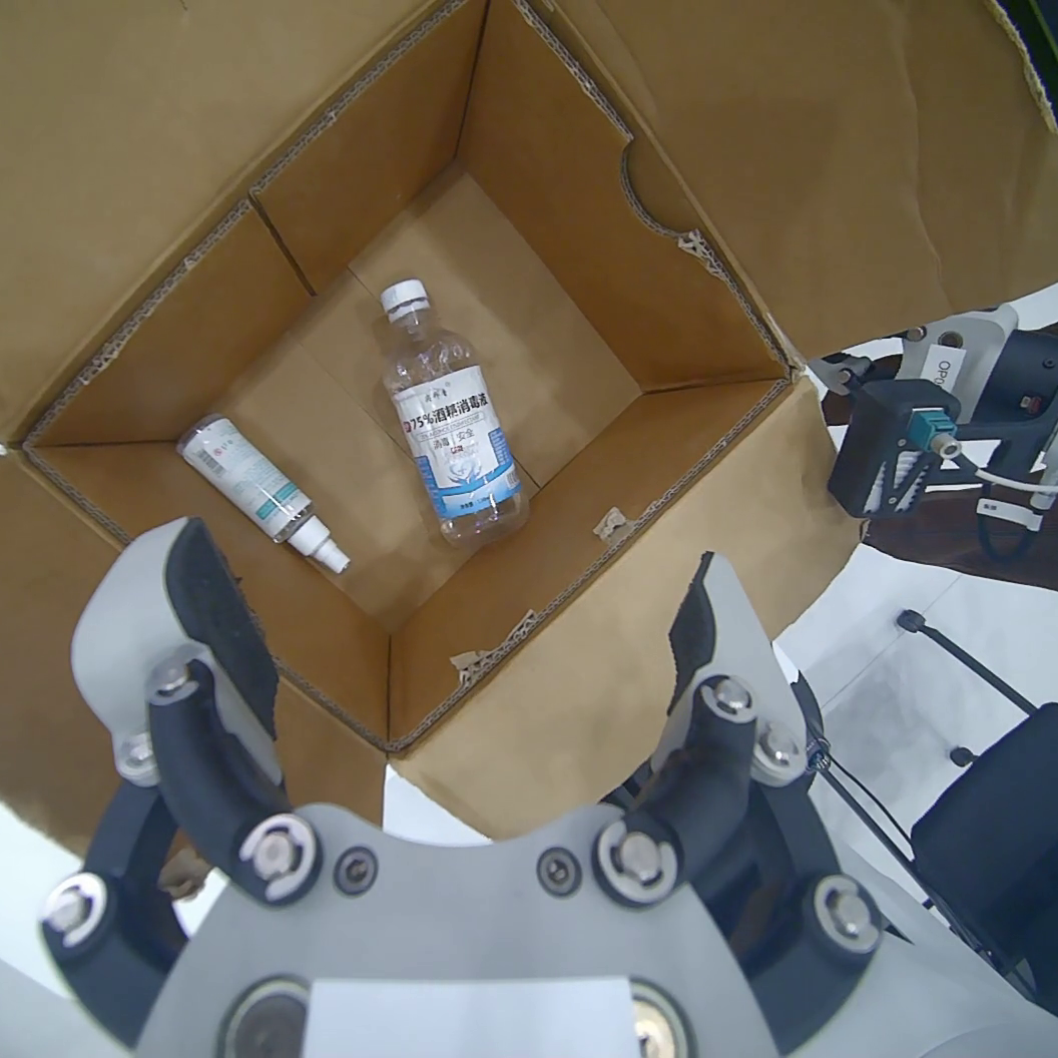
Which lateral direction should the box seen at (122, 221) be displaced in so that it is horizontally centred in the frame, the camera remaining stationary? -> right
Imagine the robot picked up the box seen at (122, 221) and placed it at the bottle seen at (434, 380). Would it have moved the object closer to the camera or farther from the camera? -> farther
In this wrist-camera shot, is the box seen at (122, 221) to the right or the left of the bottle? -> left
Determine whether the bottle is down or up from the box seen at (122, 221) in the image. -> down
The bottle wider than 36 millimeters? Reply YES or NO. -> YES
